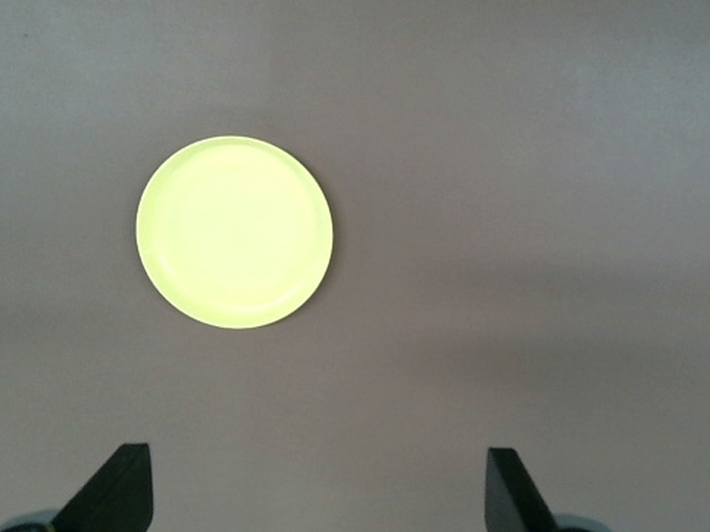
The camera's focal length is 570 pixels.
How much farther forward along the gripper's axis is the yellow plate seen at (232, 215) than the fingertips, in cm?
approx. 39.5cm

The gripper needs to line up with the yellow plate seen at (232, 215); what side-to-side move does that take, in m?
0.110m to the left

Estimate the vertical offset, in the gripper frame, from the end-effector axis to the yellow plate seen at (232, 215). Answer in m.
0.053m up

